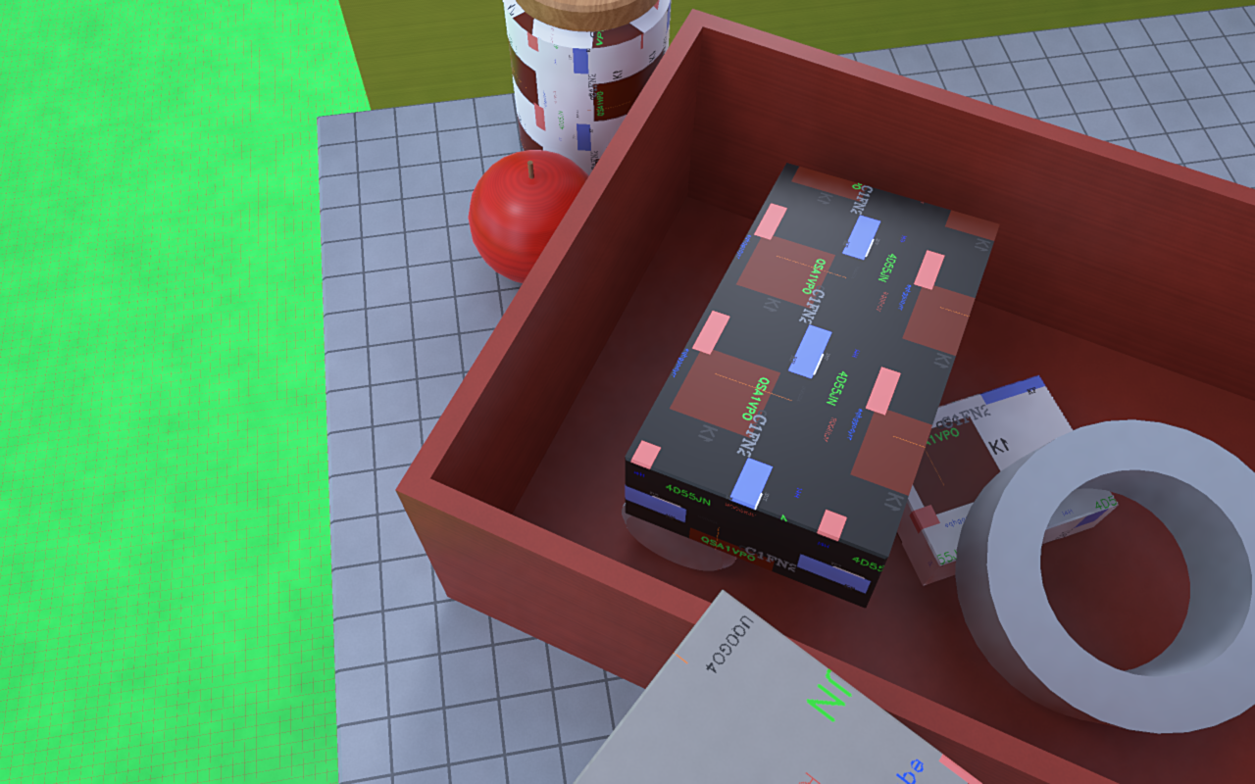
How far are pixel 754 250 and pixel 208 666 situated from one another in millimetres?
1084

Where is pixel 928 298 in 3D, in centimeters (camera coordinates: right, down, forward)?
(12.0, -3.8, 40.5)

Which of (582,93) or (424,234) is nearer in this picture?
(582,93)

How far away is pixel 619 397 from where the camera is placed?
49.4cm

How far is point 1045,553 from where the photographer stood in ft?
1.502

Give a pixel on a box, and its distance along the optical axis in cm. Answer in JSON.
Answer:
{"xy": [813, 382], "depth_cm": 37.9}

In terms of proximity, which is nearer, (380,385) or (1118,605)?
(1118,605)

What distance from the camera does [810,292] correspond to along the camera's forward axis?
407 mm

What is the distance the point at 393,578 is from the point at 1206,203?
1.247 ft

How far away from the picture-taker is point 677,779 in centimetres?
23.2

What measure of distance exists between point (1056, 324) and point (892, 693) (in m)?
0.273

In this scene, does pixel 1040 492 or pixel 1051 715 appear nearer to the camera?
pixel 1040 492

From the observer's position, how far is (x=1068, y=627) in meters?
0.441

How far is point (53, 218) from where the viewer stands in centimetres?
158.3

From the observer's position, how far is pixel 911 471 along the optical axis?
0.355 meters

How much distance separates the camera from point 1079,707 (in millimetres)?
366

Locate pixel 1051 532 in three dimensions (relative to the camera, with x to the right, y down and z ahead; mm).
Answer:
(186, 62, 443)

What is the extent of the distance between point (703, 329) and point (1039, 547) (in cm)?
15.1
